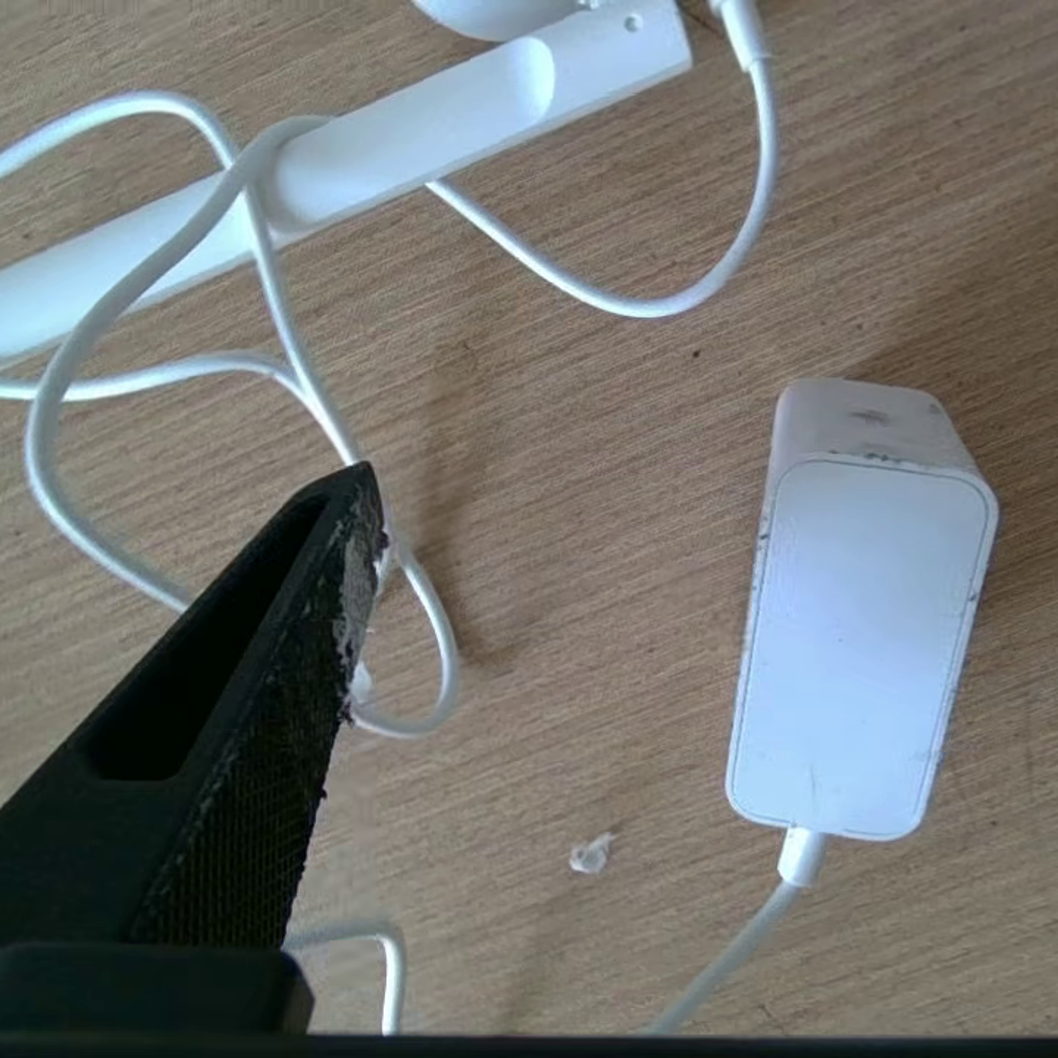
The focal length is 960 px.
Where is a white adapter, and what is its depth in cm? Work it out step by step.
Location: (876, 531)
Opposite edges: (751, 595), (971, 626)
Span in the image = √((971 − 751)² + (626 − 595)²) = 222 px
Real span ≈ 2.7 cm
Depth = focal length × real span / span in the image = 960 × 2.7 / 222 = 11.7 cm
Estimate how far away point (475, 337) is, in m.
0.171
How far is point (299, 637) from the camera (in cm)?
8.7
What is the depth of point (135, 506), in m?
0.182
